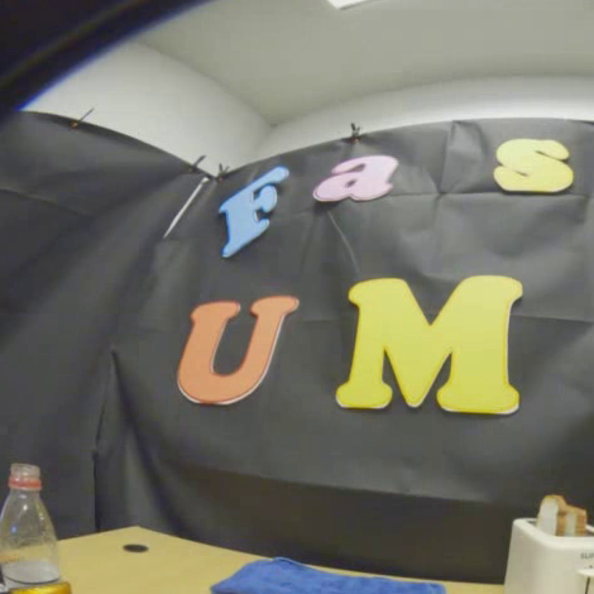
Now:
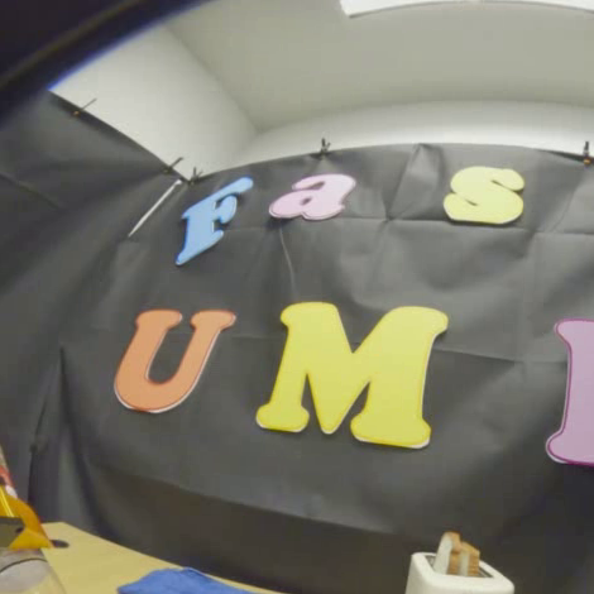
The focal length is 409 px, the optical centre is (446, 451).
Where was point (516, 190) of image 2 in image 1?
[562, 159]
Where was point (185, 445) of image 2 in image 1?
[262, 433]
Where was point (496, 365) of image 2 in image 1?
[575, 328]
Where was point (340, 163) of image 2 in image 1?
[376, 145]
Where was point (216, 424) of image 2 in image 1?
[293, 409]
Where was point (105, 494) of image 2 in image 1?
[180, 493]
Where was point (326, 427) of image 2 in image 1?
[411, 401]
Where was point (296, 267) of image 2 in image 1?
[355, 247]
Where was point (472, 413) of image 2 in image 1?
[557, 376]
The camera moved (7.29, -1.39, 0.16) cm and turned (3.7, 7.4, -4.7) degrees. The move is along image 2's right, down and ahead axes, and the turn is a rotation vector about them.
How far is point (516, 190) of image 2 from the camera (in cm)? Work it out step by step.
Match in image 1: (562, 159)
Lens distortion: too large to triangulate
Estimated depth ≈ 83.6 cm
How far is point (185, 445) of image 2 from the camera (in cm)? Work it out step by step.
Match in image 1: (262, 433)
Lens distortion: too large to triangulate
Estimated depth ≈ 72.0 cm
